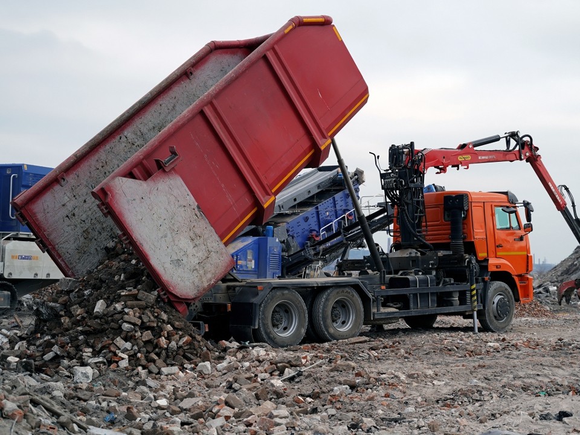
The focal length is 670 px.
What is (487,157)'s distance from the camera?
13.0 metres

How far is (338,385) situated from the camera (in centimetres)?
669

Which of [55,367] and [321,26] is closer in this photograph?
[55,367]

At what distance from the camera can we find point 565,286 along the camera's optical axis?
650 inches

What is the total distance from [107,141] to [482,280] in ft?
23.2

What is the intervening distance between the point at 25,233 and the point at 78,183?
629 centimetres

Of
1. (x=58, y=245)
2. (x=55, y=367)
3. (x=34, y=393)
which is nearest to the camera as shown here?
(x=34, y=393)

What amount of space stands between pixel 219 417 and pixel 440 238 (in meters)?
7.34

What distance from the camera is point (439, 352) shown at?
907cm

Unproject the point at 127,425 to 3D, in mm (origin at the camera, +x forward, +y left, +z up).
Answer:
(5395, 1299, -1662)

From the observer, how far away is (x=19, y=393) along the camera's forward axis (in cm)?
507

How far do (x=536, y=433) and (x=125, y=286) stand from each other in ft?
15.3

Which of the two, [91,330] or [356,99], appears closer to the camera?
[91,330]

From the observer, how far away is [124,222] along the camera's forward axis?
718cm

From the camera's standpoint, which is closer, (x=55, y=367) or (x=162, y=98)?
(x=55, y=367)

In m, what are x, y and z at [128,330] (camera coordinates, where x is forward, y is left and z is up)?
(7.29, 1.75, -1.22)

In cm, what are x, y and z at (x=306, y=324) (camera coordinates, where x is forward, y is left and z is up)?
(935, -22, -149)

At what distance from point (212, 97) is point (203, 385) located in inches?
130

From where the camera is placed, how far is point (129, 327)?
7285mm

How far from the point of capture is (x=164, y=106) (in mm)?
9000

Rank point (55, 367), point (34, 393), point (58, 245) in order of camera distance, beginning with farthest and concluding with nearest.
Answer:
point (58, 245) → point (55, 367) → point (34, 393)

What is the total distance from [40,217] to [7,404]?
4220mm

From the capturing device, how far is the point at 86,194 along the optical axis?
27.9ft
